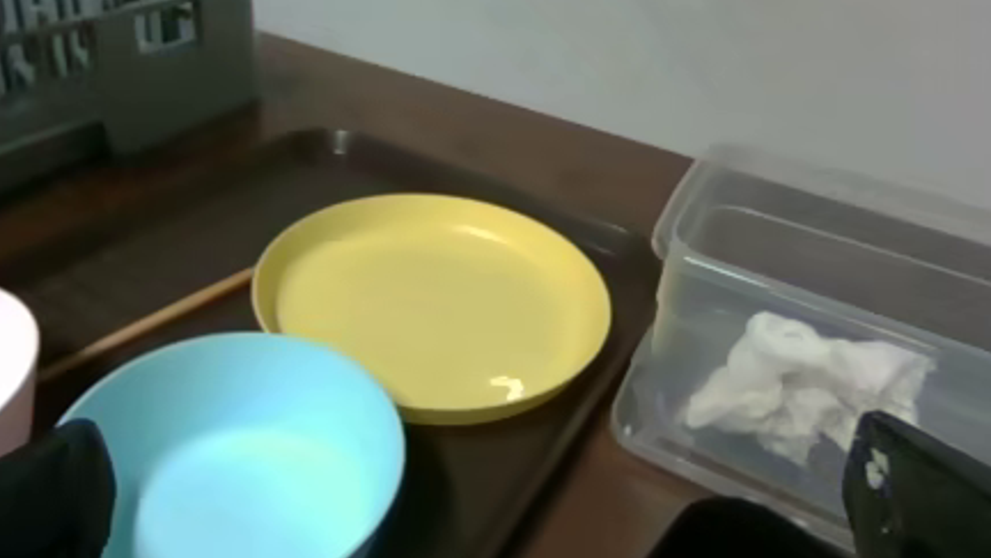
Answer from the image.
In this wrist-cam shot, is the blue bowl @ <232, 467> right of the fingers?
Answer: No
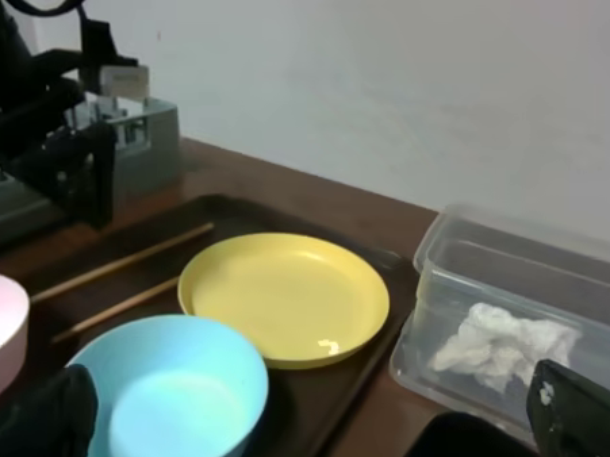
In this wrist-cam shot, is the blue bowl @ <167, 392> right of the fingers?
Answer: No
